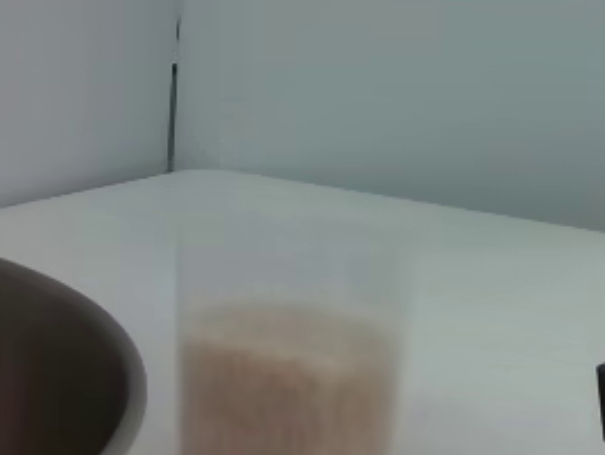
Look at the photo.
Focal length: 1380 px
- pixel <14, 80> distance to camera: 76.8 cm
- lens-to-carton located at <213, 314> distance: Not in frame
